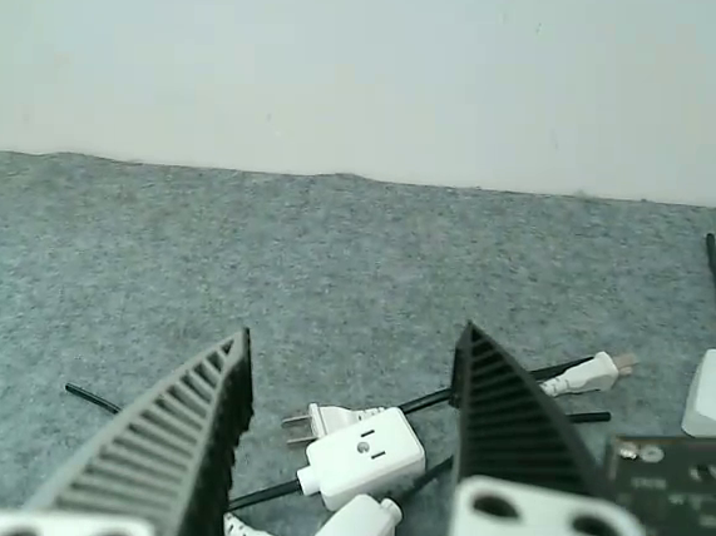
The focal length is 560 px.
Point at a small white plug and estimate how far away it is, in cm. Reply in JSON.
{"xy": [597, 375], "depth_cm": 28.8}
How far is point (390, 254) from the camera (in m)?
0.397
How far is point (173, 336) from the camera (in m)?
0.345
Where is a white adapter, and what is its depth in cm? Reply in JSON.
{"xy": [374, 453], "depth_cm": 25.4}
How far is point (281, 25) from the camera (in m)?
0.417
